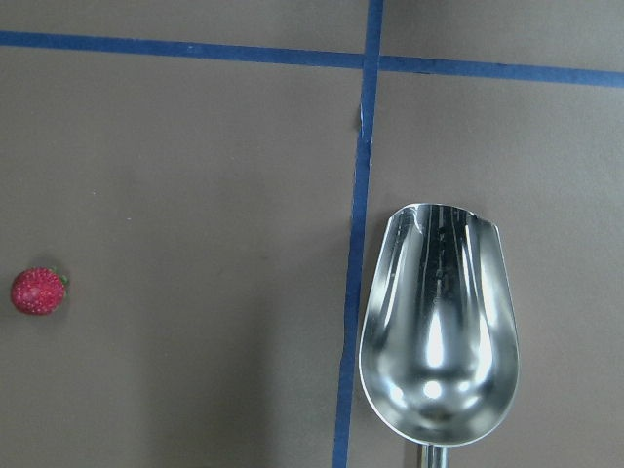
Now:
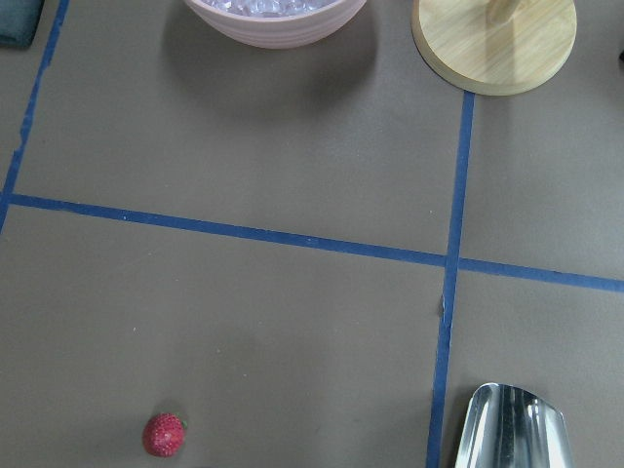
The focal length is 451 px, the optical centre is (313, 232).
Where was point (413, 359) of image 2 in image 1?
[327, 183]
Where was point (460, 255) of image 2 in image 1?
[381, 53]
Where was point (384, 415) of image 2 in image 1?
[295, 250]
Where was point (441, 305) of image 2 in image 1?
[358, 117]
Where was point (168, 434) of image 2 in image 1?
[35, 288]
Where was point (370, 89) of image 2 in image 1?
out of view
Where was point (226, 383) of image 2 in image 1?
[108, 230]
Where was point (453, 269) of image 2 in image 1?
[373, 71]
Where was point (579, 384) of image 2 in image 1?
[523, 197]
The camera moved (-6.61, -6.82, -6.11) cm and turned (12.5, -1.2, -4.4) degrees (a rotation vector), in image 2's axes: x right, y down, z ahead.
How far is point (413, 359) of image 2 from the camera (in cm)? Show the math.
In image 1: (327, 183)
Lens distortion: small
Without the rotation = (327, 183) rotated by (-12.5, 1.2, 4.4) degrees = (336, 283)
Parallax in x = 336 - 413 = -77 px
Pixels from centre = 336 - 313 = 23 px
Depth = (focal length · move right - pixels from centre · move ahead) / parallax = (451 · (-6.61) - 23 · (-6.11)) / (-77) = (-2981.11 - (-140.53)) / (-77) = -2840.58 / (-77) = 36.9 cm
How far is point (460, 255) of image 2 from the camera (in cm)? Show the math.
In image 1: (381, 53)
Lens distortion: small
Without the rotation = (381, 53) rotated by (-12.5, 1.2, 4.4) degrees = (396, 165)
Parallax in y = 165 - 255 = -90 px
Pixels from centre = 165 - 232 = -67 px
Depth = (focal length · move down - pixels from centre · move ahead) / parallax = (451 · (-6.82) - (-67) · (-6.11)) / (-90) = (-3075.82 - 409.37) / (-90) = -3485.19 / (-90) = 38.7 cm
